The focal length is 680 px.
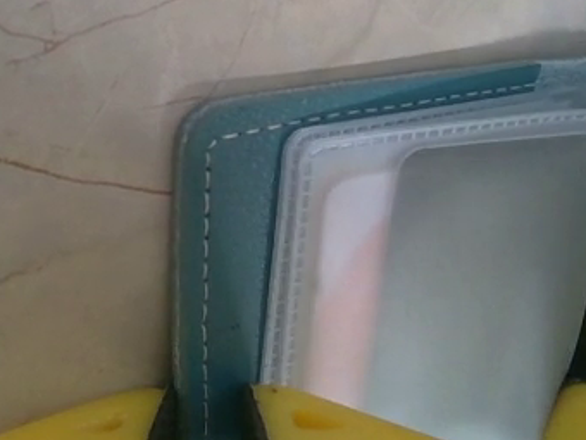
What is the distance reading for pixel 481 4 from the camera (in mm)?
95

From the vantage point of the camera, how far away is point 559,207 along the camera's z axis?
0.365ft

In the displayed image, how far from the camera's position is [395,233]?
0.317ft

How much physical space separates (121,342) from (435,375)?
0.054 m

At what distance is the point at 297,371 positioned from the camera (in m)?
0.096

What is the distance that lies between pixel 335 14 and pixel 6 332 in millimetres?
52

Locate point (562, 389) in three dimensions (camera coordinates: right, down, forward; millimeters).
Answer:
(45, 28, 123)

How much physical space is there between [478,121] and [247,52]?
1.49 inches

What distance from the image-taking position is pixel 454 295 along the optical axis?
4.27 inches

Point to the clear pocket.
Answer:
[488, 283]

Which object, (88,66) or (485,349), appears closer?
(88,66)

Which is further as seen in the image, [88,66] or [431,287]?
[431,287]

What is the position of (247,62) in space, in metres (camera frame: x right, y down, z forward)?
(-0.005, -0.018, 0.075)

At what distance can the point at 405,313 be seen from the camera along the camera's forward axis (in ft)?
0.343

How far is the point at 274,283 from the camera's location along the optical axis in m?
0.087

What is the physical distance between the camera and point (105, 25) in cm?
6.2

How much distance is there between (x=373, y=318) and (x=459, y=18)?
43mm
